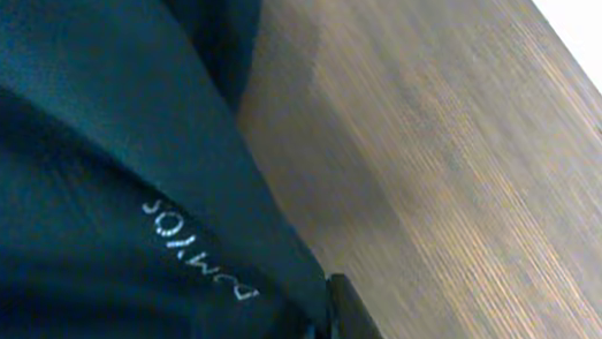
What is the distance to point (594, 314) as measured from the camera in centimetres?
16.5

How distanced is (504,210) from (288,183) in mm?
104

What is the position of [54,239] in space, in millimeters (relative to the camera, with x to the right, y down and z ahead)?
(-90, 25, 142)

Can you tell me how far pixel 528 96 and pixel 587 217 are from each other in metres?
0.068

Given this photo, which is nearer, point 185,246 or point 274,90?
point 185,246

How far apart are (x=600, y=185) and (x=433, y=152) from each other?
9.3 centimetres

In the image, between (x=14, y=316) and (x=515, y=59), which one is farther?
(x=515, y=59)

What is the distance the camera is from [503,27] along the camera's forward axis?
0.669ft

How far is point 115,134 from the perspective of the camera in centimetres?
13.7

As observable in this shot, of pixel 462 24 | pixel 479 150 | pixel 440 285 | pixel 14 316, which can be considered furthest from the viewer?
pixel 462 24

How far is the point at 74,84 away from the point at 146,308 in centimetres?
8.6

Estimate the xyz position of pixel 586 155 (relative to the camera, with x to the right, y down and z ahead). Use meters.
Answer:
(0.151, -0.008, 0.188)

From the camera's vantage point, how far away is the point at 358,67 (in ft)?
0.603

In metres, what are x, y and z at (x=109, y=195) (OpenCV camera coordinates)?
(-0.073, 0.010, 0.148)

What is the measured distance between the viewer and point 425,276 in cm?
16.0

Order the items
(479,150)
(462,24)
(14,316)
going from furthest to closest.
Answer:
(462,24) > (479,150) > (14,316)

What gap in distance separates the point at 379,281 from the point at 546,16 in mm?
186

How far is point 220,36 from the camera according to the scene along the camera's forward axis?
17.7 cm

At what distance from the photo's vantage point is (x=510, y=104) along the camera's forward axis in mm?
190

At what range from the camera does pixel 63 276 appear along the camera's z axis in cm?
14.1

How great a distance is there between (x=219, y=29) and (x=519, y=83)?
160 millimetres

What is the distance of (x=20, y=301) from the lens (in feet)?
0.454

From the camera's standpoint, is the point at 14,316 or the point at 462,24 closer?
the point at 14,316
